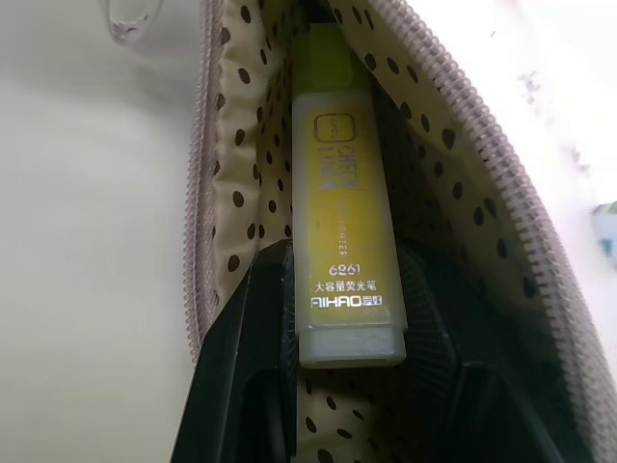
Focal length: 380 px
<question>Estimate how far the yellow highlighter at x=343, y=211 lies from point x=497, y=191 in the physical scene.
Options: 68 millimeters | 36 millimeters</question>
<answer>36 millimeters</answer>
<question>Estimate how far point x=553, y=392 lies from point x=339, y=410 in the physical scene.
Options: 25 millimeters | 45 millimeters</question>
<answer>45 millimeters</answer>
<question>Estimate how far point x=286, y=115 lies from point x=513, y=271 in the physical scene.
Options: 73 millimeters | 132 millimeters</question>
<answer>73 millimeters</answer>
<question>Estimate how far point x=145, y=75 lies from point x=95, y=123 in the physical scene.
Options: 30 millimeters | 19 millimeters | 12 millimeters</question>
<answer>30 millimeters</answer>
<question>Point x=145, y=75 — depth?
Options: 143 millimeters | 223 millimeters</question>
<answer>143 millimeters</answer>
